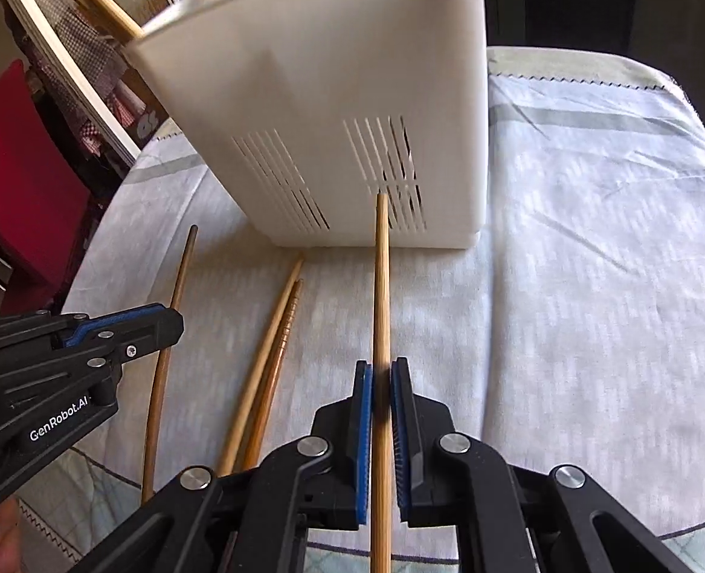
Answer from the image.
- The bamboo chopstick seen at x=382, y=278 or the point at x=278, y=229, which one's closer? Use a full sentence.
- Between the point at x=278, y=229 and the bamboo chopstick seen at x=382, y=278, the lens is nearest to the bamboo chopstick seen at x=382, y=278.
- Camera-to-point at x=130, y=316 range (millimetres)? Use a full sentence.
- From where the picture was taken, the point at x=130, y=316 is about 137 mm away.
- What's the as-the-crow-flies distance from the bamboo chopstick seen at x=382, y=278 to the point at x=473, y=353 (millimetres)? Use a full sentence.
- The bamboo chopstick seen at x=382, y=278 and the point at x=473, y=353 are 66 mm apart.
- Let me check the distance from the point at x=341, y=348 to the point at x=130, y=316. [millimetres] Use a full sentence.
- The estimated distance from the point at x=130, y=316 to the point at x=341, y=348 is 106 mm.
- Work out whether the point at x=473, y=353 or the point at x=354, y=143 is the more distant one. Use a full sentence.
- Comparing the point at x=473, y=353 with the point at x=354, y=143, the object at greater depth is the point at x=473, y=353.
